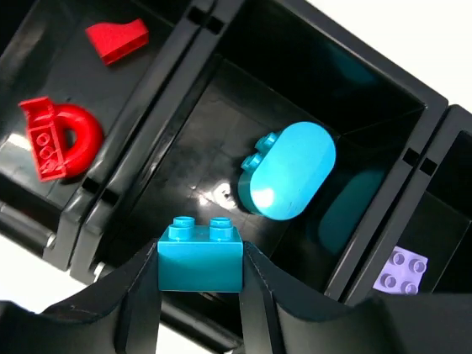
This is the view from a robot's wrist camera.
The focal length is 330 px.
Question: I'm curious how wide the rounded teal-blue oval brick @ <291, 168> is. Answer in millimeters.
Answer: 63

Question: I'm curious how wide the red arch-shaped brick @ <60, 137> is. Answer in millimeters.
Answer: 41

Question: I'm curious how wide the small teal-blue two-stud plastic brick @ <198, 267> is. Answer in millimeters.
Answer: 32

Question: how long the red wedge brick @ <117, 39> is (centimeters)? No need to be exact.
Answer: 3

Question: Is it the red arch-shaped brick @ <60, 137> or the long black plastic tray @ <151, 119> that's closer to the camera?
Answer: long black plastic tray

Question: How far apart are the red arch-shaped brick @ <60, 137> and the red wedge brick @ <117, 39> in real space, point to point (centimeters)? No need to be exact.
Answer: 7

